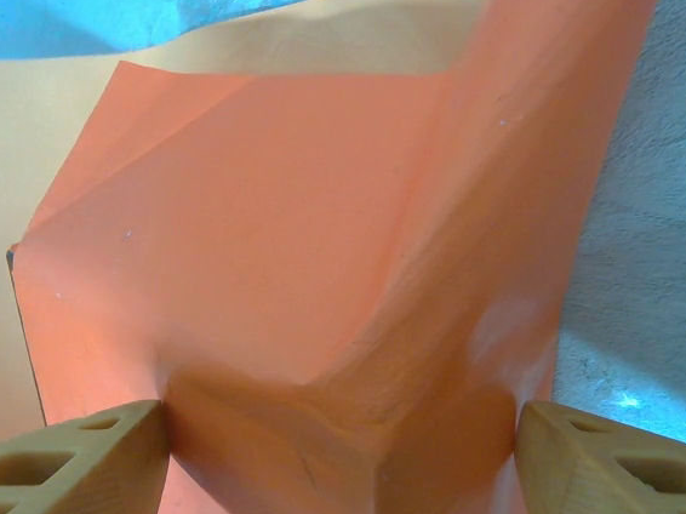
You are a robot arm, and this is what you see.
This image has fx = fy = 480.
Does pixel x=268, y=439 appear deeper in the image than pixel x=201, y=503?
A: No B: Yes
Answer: A
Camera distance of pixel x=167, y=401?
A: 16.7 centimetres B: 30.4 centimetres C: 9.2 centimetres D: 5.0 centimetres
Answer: C
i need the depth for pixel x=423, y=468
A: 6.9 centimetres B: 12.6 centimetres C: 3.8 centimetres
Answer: A
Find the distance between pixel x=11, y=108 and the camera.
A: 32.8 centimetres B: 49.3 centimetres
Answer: A
